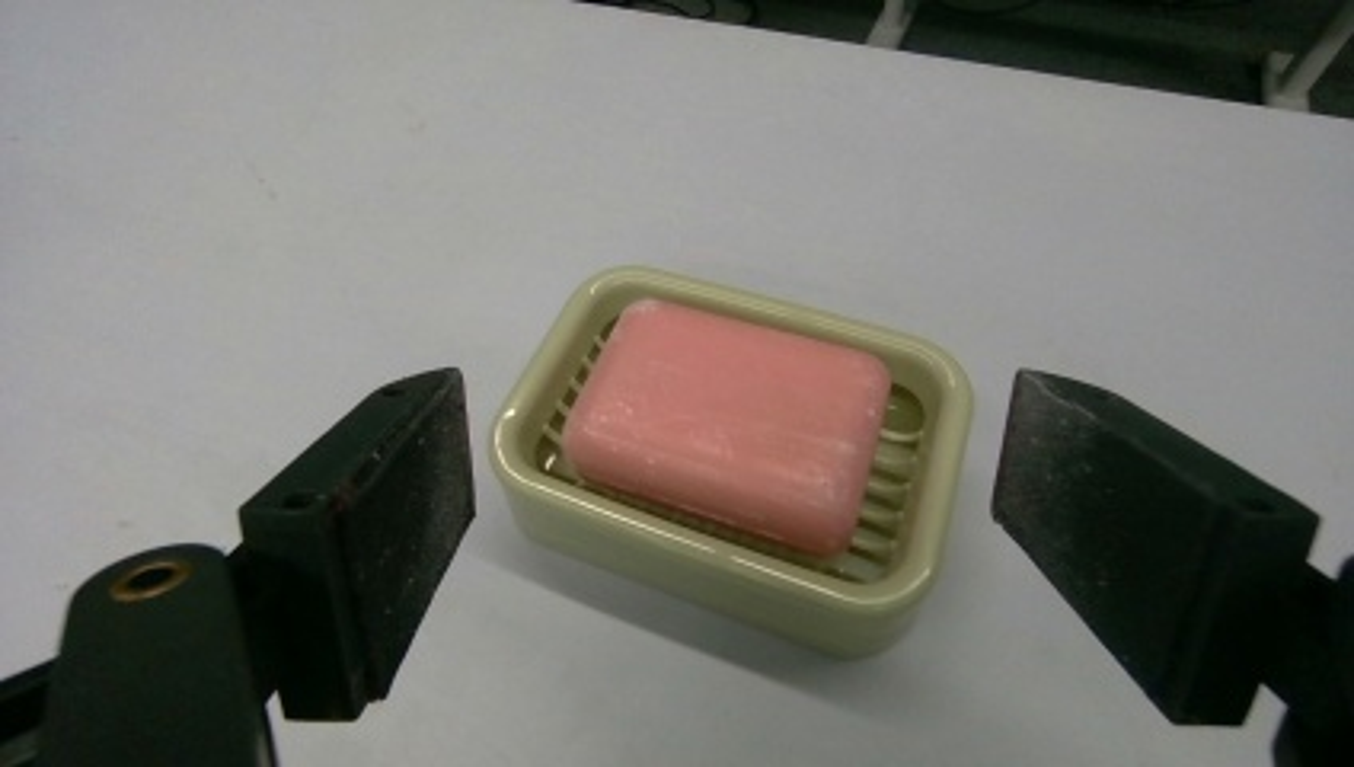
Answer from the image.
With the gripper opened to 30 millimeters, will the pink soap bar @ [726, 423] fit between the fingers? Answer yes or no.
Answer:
no
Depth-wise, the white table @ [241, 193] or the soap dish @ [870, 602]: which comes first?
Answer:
the soap dish
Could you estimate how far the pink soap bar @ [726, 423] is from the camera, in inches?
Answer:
6.8 inches
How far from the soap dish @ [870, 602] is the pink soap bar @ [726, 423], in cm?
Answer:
5.3 centimeters
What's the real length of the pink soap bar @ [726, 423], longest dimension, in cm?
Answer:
7.4 centimeters
